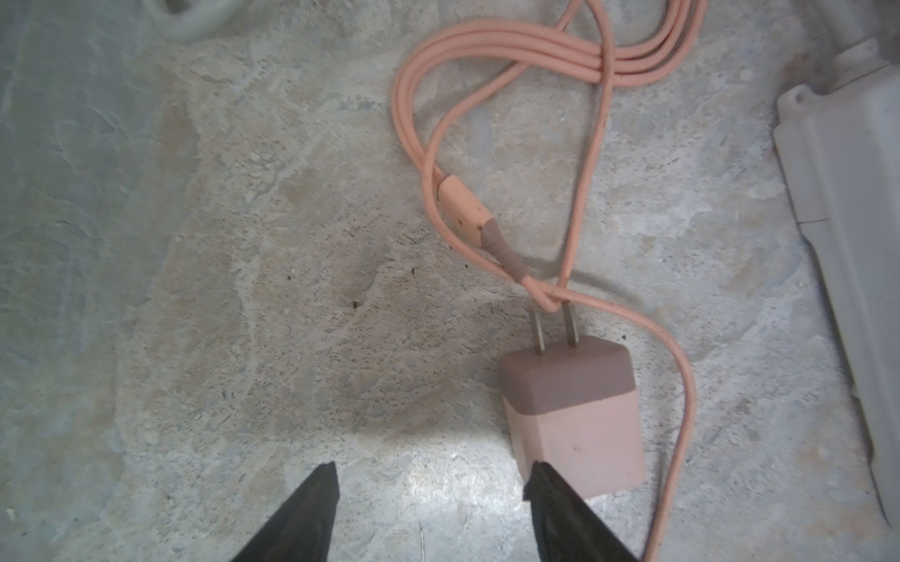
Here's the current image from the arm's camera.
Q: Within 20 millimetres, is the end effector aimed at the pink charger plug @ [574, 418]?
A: No.
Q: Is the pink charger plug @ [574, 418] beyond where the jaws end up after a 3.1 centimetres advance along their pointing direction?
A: No.
